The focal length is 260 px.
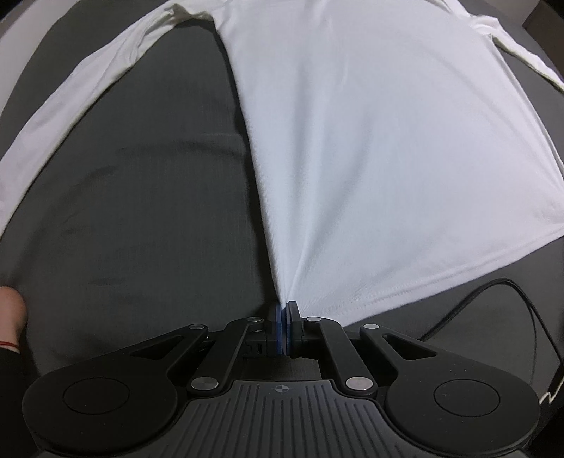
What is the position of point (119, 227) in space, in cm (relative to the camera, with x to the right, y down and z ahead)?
(-12.7, -1.5, 19.1)

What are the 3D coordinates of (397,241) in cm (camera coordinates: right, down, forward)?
(8.1, -0.3, 16.6)

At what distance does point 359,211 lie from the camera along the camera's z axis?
16.7 centimetres

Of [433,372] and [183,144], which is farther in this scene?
[183,144]

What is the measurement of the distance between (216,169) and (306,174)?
0.247 ft

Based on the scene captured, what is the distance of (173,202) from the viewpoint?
0.642 feet

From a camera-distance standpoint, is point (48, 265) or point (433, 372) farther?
point (48, 265)

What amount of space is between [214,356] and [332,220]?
113 mm

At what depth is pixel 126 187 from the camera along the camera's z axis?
197 mm

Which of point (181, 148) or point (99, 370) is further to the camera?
point (181, 148)

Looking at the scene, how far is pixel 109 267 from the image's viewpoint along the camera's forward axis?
185 mm

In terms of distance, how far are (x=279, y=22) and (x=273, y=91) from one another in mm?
123

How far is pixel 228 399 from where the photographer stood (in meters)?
0.056

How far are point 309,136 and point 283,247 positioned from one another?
3.31 inches

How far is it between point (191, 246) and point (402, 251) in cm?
14.9

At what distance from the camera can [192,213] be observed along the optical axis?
194 millimetres

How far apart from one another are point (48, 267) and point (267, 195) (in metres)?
0.215

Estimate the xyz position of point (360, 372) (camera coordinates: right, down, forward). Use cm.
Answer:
(2.4, 3.5, 6.6)

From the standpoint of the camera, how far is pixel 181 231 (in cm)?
19.1

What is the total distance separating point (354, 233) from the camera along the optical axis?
0.533 feet

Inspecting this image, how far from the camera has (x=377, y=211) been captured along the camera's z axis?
0.554ft
